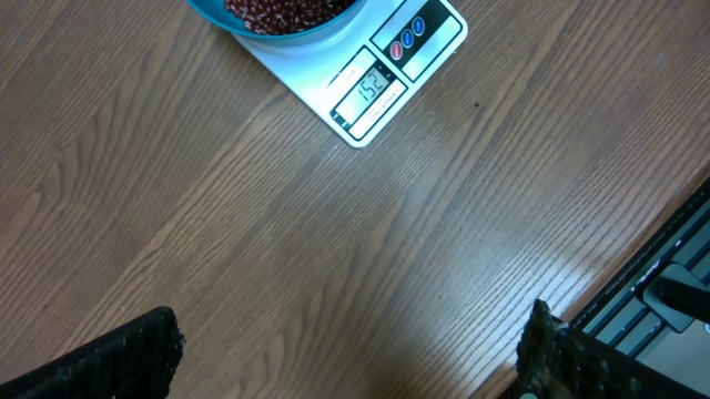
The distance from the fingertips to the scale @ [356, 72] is 27.6 centimetres.
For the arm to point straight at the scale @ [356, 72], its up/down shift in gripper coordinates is 3.3 centimetres up.
